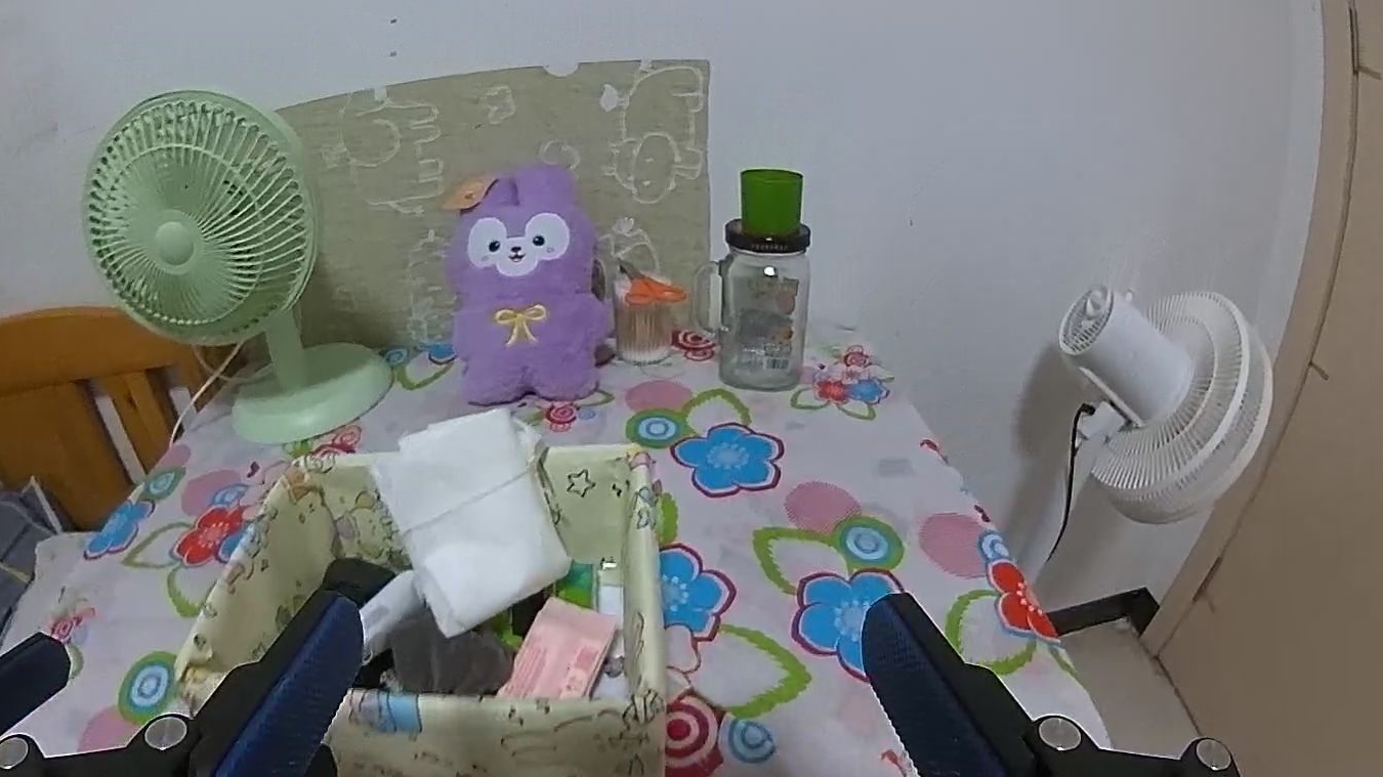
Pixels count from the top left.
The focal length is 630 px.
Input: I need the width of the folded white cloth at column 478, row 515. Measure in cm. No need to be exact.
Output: I'd estimate 7 cm.
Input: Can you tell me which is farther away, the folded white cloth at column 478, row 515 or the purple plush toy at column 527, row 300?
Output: The purple plush toy, it's more distant.
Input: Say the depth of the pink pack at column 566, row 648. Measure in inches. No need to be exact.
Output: Close to 11 in.
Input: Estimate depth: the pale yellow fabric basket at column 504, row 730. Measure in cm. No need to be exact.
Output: About 19 cm from the camera.
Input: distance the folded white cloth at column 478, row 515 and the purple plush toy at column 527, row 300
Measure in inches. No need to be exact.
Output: It's about 11 in.
